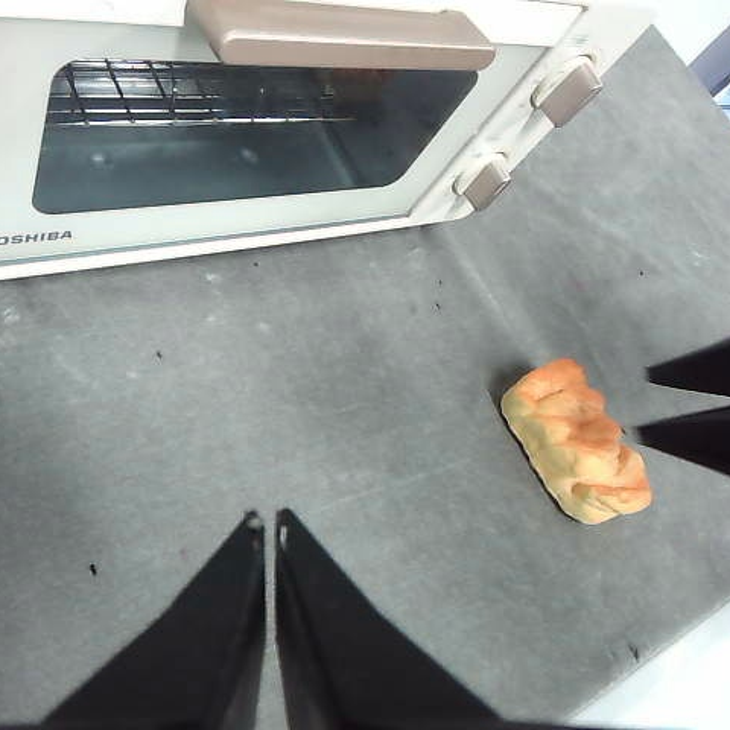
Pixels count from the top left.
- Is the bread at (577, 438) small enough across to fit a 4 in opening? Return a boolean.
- True
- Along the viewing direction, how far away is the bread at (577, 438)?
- 43.3 cm.
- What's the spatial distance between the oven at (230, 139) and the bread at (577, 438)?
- 29.4 cm.
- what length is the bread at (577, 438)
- 10.2 cm.
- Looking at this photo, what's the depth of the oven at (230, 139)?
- 45.9 cm.
